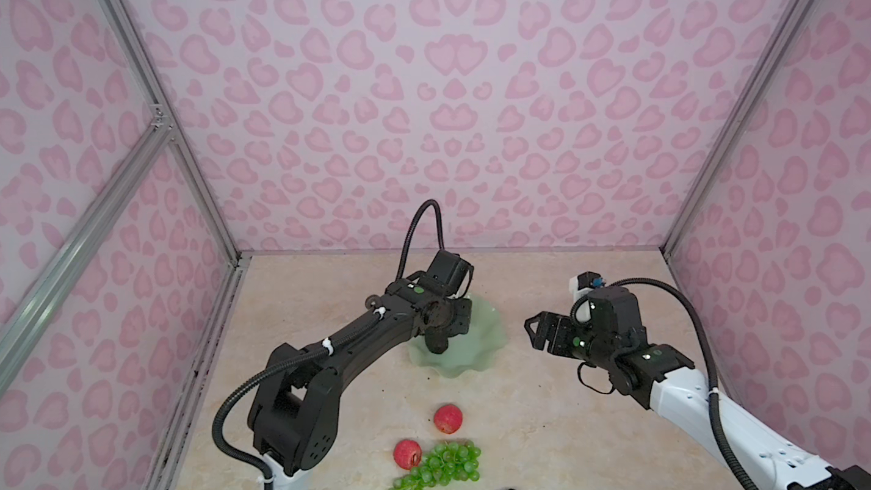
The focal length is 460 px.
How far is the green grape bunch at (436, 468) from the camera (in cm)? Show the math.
Physical size ≈ 16.9 cm
Edges: (392, 481), (480, 455)
Apparent size = √((480 − 392)² + (481 − 455)²) = 92 px
Distance = focal length × physical size ÷ apparent size = 460 × 16.9 ÷ 92 = 84.5 cm
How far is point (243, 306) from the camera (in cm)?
113.3
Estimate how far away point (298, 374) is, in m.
0.559
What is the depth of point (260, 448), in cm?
55.2
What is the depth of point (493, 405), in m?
0.953
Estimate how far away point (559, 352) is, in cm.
75.3
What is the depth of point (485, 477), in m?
0.864
